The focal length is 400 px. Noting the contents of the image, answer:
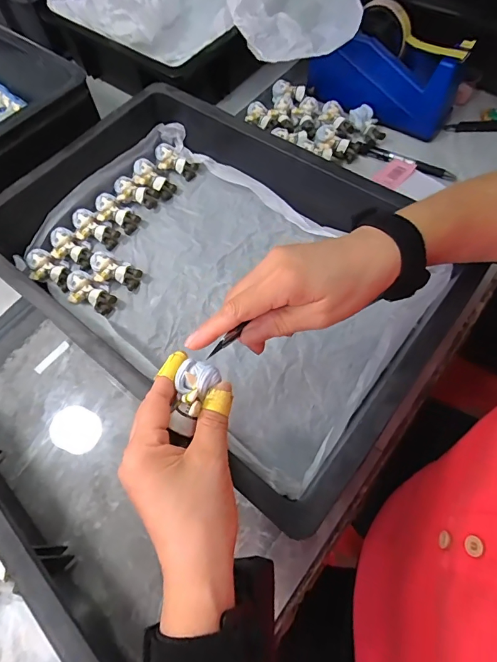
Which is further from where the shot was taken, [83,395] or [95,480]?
[83,395]

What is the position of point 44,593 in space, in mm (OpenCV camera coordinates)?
(-133, 171, 261)

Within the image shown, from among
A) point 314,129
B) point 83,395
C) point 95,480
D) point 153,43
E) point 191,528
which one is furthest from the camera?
point 153,43

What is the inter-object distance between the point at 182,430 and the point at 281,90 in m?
0.538

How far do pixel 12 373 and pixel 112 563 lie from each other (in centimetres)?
22.9

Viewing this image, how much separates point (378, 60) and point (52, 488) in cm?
62.0

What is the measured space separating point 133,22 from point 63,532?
71.0cm

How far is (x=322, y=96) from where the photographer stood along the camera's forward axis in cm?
58.3

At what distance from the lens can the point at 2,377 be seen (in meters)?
0.435

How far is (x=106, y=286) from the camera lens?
46.8 cm

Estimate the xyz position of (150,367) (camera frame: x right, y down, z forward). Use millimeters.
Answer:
(-94, 34, 381)

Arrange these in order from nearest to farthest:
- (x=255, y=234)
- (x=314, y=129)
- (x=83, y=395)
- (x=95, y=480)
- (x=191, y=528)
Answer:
(x=191, y=528)
(x=95, y=480)
(x=83, y=395)
(x=255, y=234)
(x=314, y=129)

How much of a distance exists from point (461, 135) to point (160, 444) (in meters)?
0.555

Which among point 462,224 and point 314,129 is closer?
point 462,224

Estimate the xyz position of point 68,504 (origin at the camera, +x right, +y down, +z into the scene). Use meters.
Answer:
(-0.170, 0.162, 0.373)

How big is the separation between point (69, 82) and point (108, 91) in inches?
8.10

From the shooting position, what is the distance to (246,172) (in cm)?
50.5

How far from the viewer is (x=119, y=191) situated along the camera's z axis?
1.701ft

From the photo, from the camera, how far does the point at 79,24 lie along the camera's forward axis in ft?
1.928

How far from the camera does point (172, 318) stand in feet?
1.465

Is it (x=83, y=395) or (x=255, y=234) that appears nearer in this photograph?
(x=83, y=395)

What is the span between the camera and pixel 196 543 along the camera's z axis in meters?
0.214

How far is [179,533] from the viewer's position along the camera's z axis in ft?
0.706
